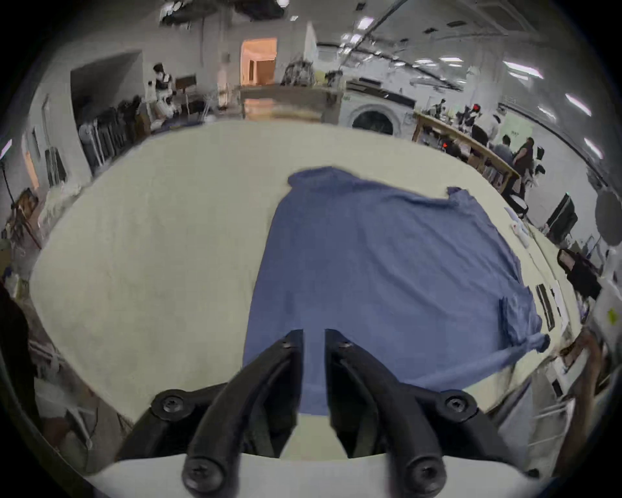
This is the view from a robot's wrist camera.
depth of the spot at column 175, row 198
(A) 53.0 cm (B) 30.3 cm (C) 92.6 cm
(B)
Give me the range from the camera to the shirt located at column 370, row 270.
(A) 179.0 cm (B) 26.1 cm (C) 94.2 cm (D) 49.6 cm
(B)
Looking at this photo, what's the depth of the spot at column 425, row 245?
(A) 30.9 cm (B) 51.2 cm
(A)
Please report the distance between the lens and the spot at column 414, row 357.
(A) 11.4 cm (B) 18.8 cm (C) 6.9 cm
(B)
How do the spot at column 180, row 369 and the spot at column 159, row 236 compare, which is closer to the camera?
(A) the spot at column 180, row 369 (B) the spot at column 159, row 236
(A)
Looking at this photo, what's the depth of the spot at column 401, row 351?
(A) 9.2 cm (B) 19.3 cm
(B)
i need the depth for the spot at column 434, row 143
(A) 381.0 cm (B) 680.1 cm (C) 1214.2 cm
(A)
